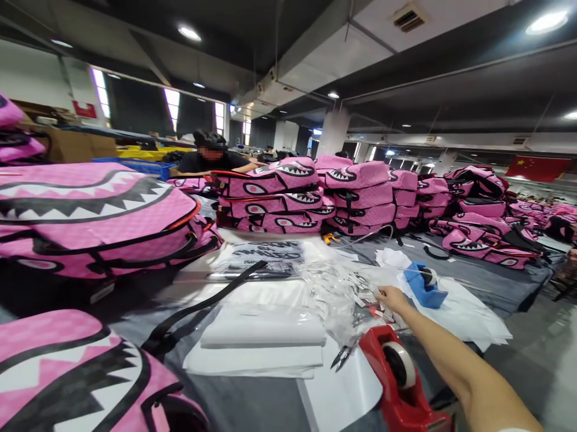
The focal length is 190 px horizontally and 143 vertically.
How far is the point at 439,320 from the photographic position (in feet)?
1.593

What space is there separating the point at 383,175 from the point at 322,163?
46.9cm

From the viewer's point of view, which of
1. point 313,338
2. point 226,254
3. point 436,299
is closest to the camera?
point 313,338

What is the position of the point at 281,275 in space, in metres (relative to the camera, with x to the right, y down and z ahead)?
(-0.018, 0.277, 0.697)

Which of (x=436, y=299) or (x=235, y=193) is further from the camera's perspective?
(x=235, y=193)

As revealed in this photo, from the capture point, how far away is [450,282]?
2.154ft

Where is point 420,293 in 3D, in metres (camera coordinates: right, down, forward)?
(0.474, 0.384, 0.583)

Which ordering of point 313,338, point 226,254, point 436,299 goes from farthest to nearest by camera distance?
1. point 226,254
2. point 436,299
3. point 313,338

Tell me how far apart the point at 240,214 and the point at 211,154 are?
97.3 cm

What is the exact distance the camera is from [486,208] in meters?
1.167

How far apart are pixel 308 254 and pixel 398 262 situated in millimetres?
430

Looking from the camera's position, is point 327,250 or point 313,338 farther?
point 327,250

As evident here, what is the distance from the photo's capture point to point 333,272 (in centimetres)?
64.9

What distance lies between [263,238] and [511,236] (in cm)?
182.4

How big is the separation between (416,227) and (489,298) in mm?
898

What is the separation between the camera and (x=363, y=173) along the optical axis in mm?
855

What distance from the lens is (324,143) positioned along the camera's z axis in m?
6.880

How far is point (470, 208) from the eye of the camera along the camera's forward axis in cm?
121.6

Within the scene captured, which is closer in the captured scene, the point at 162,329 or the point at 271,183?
the point at 162,329

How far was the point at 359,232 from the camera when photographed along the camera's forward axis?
1.090m

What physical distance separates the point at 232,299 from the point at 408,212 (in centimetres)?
124.5

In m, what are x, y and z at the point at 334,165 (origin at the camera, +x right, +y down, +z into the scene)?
(0.314, -0.459, 1.263)

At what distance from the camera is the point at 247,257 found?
0.834m
